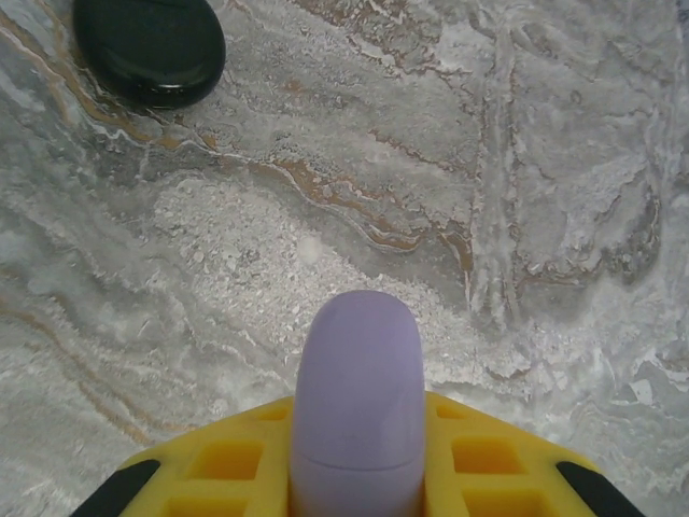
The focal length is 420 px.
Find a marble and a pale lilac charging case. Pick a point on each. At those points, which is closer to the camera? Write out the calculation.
Marble: at (312, 248), depth: about 18.8 cm
Pale lilac charging case: at (357, 345), depth: about 6.3 cm
Comparison: 6.3 < 18.8
Answer: pale lilac charging case
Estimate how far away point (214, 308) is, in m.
0.164
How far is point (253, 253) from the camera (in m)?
0.174
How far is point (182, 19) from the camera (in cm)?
14.9
